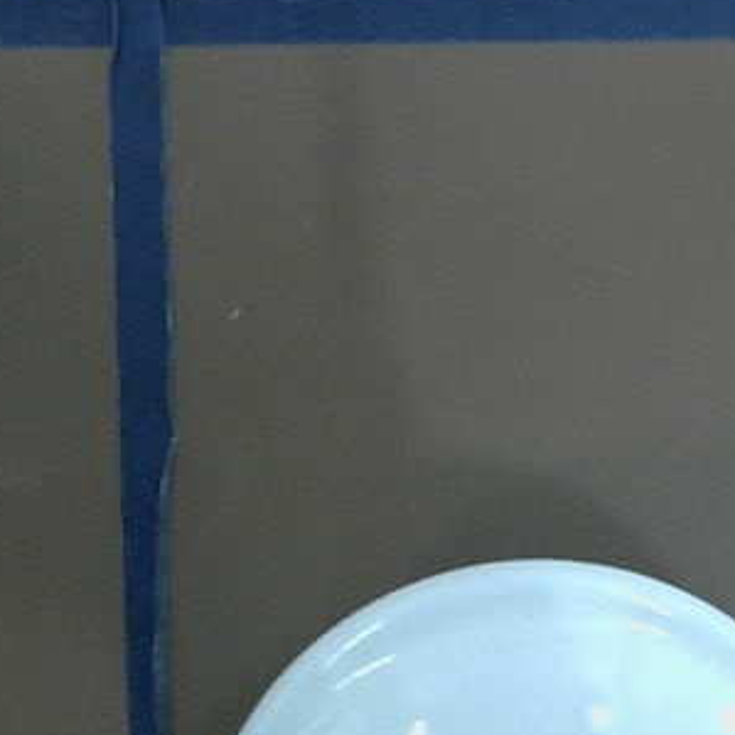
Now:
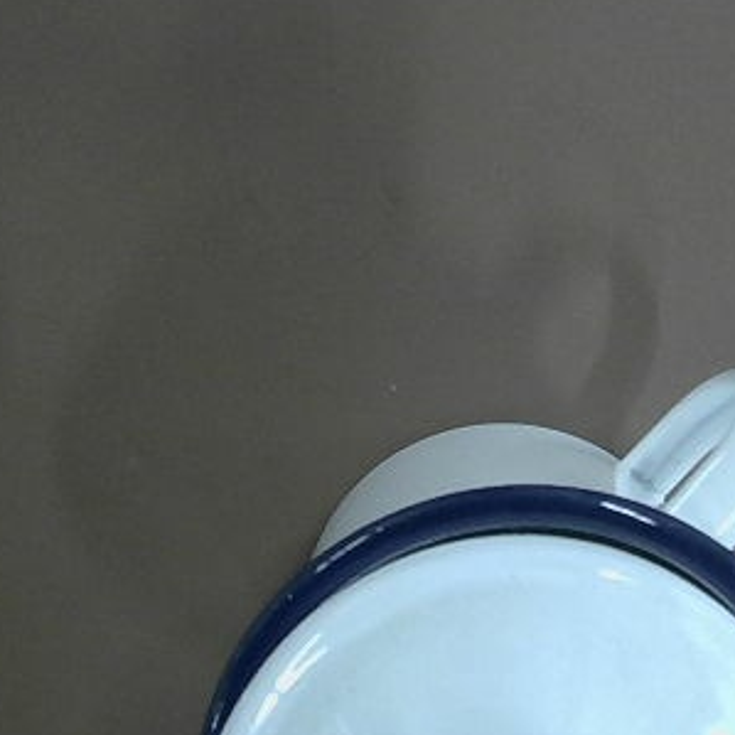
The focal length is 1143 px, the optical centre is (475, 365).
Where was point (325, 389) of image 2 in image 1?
out of view
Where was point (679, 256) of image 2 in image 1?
out of view
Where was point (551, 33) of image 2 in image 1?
out of view
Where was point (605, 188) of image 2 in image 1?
out of view
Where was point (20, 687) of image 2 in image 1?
out of view
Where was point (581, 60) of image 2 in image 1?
out of view
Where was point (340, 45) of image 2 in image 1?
out of view
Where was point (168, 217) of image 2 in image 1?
out of view
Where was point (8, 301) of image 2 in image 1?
out of view
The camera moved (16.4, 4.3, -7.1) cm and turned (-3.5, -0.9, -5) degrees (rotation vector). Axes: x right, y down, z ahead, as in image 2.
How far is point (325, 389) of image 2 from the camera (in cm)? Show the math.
Match in image 1: out of view, so can't triangulate
Estimated depth ≈ 28.0 cm
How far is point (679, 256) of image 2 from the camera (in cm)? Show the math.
Match in image 1: out of view, so can't triangulate
Estimated depth ≈ 27.8 cm
